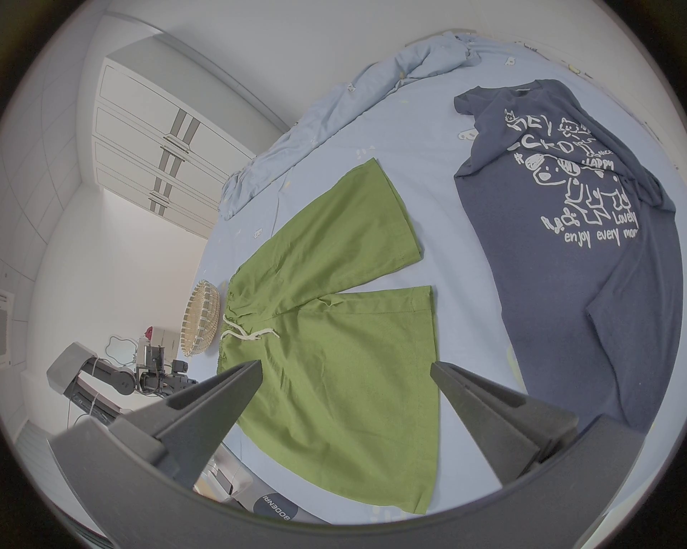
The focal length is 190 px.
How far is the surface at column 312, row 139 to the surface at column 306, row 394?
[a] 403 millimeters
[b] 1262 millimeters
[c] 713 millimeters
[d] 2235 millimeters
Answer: [c] 713 millimeters
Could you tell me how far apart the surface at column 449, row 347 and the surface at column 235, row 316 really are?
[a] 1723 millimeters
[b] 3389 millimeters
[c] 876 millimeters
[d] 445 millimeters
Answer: [d] 445 millimeters
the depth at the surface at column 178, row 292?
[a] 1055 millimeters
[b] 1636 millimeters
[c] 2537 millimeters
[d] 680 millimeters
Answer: [c] 2537 millimeters
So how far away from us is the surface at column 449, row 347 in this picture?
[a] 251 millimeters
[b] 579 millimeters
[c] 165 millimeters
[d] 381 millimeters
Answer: [c] 165 millimeters
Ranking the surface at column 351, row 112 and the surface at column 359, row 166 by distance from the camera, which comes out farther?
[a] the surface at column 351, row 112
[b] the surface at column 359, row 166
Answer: [a] the surface at column 351, row 112
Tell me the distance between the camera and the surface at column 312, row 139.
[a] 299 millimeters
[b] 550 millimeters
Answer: [b] 550 millimeters
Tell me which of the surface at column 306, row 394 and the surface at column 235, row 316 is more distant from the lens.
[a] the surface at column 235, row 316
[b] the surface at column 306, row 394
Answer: [a] the surface at column 235, row 316
